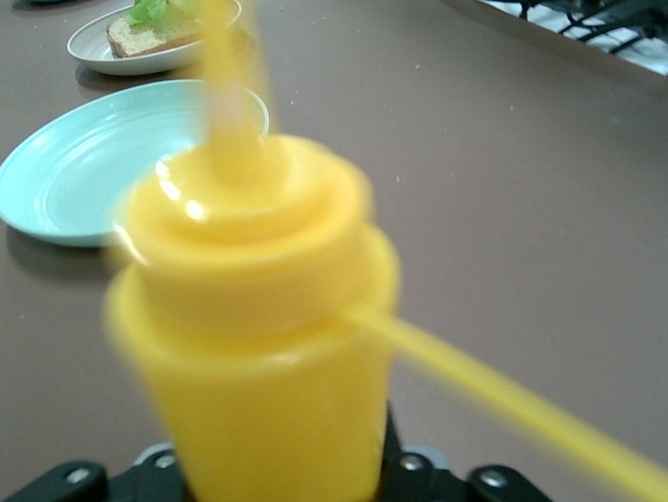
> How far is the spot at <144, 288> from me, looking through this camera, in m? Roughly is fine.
~0.10 m.
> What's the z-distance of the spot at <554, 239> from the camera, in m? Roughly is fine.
~0.26 m.
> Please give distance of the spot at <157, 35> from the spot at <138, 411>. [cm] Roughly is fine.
~44 cm.
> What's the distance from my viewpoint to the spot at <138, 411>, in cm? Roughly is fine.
~21 cm.
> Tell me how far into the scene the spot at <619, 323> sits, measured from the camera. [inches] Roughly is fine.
~8 in.
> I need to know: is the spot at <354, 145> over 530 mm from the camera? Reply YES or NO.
NO.
